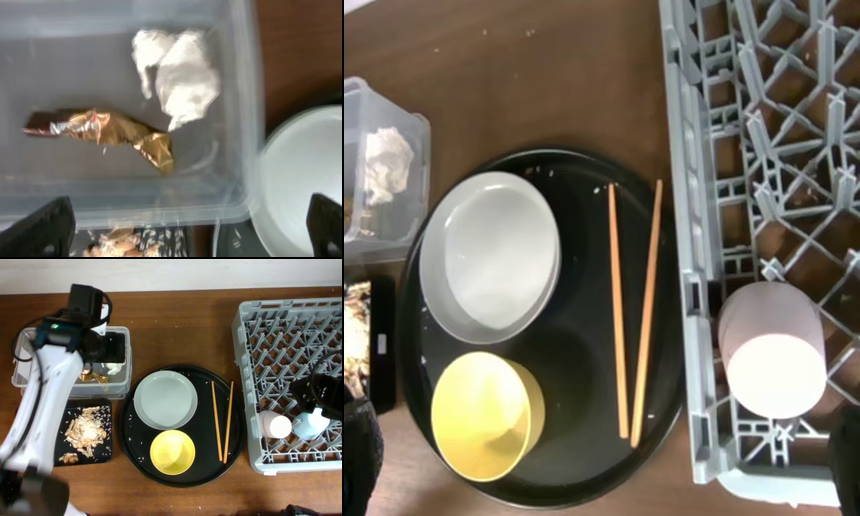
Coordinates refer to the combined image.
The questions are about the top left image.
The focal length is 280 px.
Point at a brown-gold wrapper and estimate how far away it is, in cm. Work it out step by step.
Position in the image: (102, 129)
Edge pixels: (37, 112), (170, 150)
Span in pixels = sqrt((170 - 37)^2 + (150 - 112)^2) = 138 px
Actual span ≈ 14.1 cm
Depth = focal length * actual span / span in pixels = 280 * 14.1 / 138 = 28.6 cm
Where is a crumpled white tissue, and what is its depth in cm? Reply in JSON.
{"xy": [174, 76], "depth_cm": 26.7}
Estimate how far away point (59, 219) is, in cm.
8.5
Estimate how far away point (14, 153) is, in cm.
30.7
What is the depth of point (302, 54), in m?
0.310
